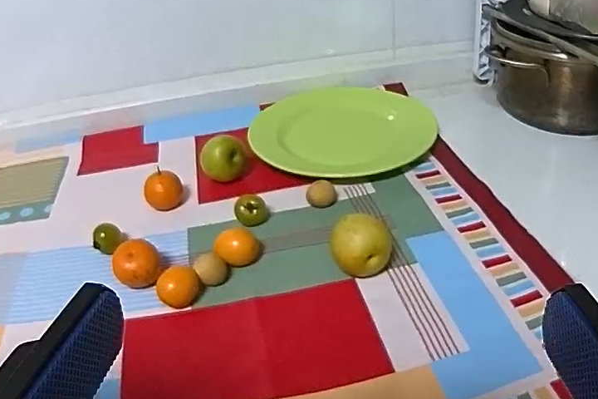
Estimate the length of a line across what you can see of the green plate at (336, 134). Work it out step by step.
Real size ≈ 21.9 cm
Opposite edges: (248, 133), (437, 133)
Size in pixels = 437 − 248 = 189 px
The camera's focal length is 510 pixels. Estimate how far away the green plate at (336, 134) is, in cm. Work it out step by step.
Distance from the camera = focal length × real size ÷ size in pixels = 510 × 21.9 ÷ 189 = 59.1 cm
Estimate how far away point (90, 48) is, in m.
0.60
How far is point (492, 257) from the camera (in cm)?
41.0
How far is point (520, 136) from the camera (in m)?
0.60
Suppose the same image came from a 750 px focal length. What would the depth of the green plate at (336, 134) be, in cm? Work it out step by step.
Distance from the camera = focal length × real size ÷ size in pixels = 750 × 21.9 ÷ 189 = 86.9 cm
